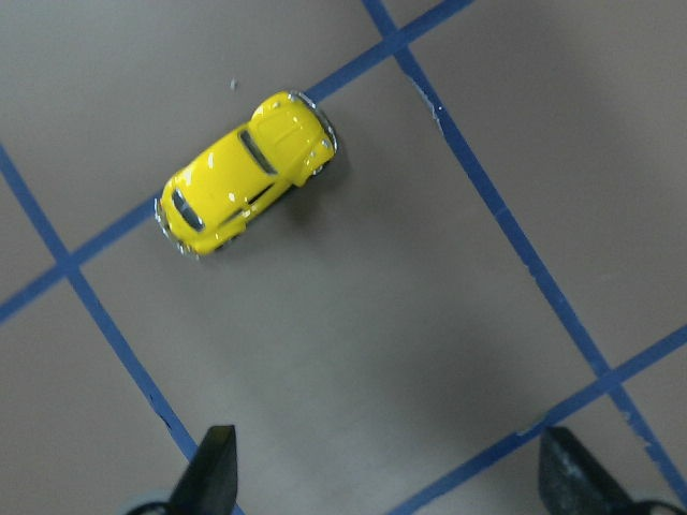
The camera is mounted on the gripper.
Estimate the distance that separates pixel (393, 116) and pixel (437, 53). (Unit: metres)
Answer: approx 0.045 metres
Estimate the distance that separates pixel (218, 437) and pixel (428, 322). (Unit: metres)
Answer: approx 0.189 metres
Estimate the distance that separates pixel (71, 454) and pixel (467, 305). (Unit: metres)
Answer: approx 0.269 metres
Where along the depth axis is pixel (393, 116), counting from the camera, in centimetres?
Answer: Pixel (393, 116) sits about 29.8 centimetres away.
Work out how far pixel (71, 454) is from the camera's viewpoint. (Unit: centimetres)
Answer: 31.9 centimetres or so.
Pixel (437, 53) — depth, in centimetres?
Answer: Around 29.5 centimetres.
